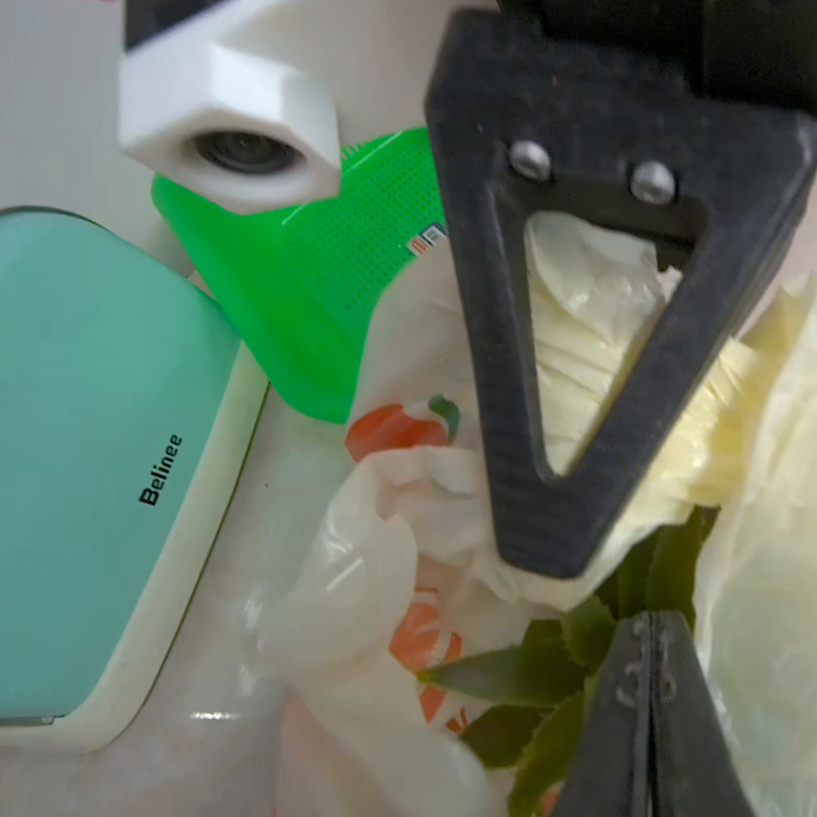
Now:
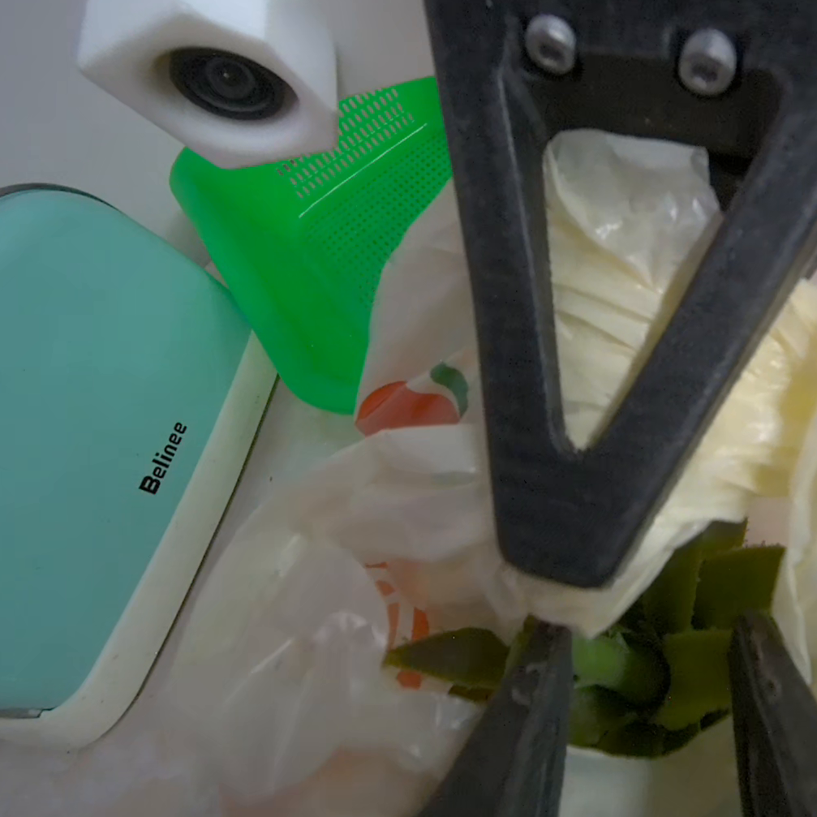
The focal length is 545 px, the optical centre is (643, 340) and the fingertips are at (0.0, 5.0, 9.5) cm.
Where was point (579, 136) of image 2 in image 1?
[554, 217]
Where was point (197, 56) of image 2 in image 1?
[221, 133]
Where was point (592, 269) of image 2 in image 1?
[566, 329]
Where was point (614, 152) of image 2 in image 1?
[582, 239]
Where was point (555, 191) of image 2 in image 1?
[534, 262]
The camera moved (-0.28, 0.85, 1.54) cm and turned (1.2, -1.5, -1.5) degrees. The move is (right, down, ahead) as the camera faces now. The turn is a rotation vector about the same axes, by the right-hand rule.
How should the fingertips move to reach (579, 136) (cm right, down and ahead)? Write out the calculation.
Match in image 1: (554, 217)
Lens distortion: small
With the camera's turn undone = (554, 217) rotated by (-1.2, 1.5, 1.5) degrees = (572, 227)
Disparity in y = 227 − 136 = 91 px
Pixels from centre = 227 − 340 = -113 px
Depth = (focal length × move down − pixels from centre × move ahead) / disparity = (545 × 0.85 − (-113) × 1.54) / 91 = (463.25 − (-174.02)) / 91 = 637.27 / 91 = 7.0 cm
Right of the camera ≈ -0.8 cm
Down from the camera ≈ -2.4 cm
From the fingertips = (right, down, depth) − fingertips = (-0.8, -2.4, 7.0) − (0.0, 5.0, 9.5) = (-0.8, -7.4, -2.5) cm
Is that point where the fingertips would close? no
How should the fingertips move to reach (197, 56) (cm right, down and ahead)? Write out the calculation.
Match in image 1: (221, 133)
Lens distortion: small
With the camera's turn undone = (221, 133) rotated by (-1.2, 1.5, 1.5) degrees = (252, 139)
Disparity in y = 139 − 56 = 83 px
Pixels from centre = 139 − 340 = -201 px
Depth = (focal length × move down − pixels from centre × move ahead) / disparity = (545 × 0.85 − (-201) × 1.54) / 83 = (463.25 − (-309.54)) / 83 = 772.79 / 83 = 9.3 cm
Right of the camera ≈ -7.6 cm
Down from the camera ≈ -4.5 cm
From the fingertips = (right, down, depth) − fingertips = (-7.6, -4.5, 9.3) − (0.0, 5.0, 9.5) = (-7.6, -9.5, -0.2) cm
Is that point where the fingertips would close? no
